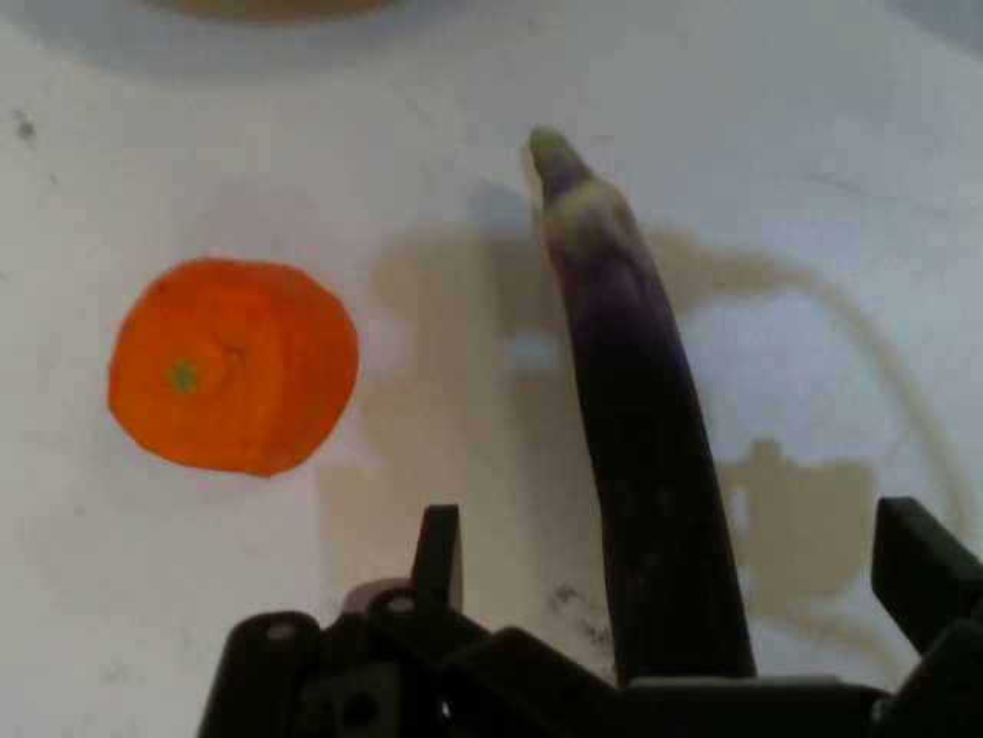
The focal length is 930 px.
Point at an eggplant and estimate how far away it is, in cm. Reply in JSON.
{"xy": [670, 569], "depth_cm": 23.4}
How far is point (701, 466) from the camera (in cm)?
24.3
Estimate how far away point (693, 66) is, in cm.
26.8
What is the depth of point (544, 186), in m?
0.27
